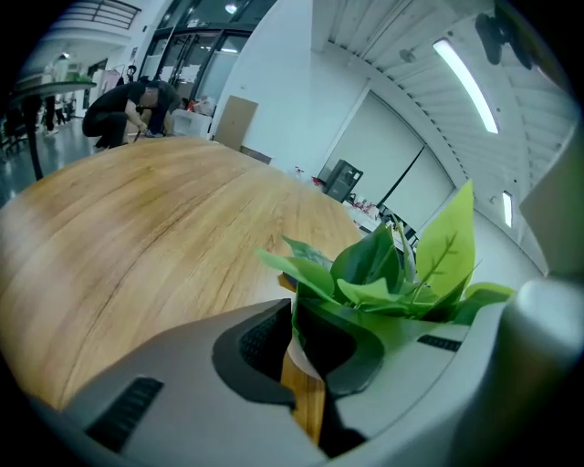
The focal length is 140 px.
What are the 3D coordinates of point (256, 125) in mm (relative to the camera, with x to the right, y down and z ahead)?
(-674, -2024, 2143)

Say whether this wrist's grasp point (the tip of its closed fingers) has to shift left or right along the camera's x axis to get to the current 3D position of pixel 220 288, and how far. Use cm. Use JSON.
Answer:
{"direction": "left", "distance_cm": 10.3}

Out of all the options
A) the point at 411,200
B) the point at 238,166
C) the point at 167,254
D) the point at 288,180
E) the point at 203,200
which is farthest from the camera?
the point at 411,200

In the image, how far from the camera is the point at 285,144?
2359 mm

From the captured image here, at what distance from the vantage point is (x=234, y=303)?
157 mm

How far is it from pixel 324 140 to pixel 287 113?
2.743 feet

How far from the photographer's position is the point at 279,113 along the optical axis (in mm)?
2031

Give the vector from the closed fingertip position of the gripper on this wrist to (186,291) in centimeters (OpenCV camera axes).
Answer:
(-13.7, 1.7, 2.6)

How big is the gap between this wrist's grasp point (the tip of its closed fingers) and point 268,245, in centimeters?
16.6

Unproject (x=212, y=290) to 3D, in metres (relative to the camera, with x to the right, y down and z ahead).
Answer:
(-0.103, 0.073, 0.154)

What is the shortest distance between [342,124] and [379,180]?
149.1 cm

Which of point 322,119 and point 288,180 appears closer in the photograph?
point 288,180

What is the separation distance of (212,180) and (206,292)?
32.4cm

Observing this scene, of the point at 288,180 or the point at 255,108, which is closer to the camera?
the point at 288,180

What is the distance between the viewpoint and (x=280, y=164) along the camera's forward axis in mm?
2574

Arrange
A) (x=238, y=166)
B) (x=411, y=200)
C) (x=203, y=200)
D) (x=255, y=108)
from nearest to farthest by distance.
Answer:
(x=203, y=200)
(x=238, y=166)
(x=255, y=108)
(x=411, y=200)

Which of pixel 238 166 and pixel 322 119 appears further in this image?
pixel 322 119

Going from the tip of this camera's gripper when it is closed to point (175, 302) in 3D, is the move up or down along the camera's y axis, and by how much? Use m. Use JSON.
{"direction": "down", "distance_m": 0.026}

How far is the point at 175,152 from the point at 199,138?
0.394 m

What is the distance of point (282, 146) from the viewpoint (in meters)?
2.377

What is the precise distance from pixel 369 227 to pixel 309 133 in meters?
2.645

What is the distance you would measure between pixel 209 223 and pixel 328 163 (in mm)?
2922

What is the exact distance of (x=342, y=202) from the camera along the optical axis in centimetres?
247.4

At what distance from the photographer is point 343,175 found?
2167 mm

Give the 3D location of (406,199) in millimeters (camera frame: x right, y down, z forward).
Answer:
(2960, -900, 2955)

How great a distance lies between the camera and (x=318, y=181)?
2426 millimetres

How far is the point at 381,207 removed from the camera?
3169 millimetres
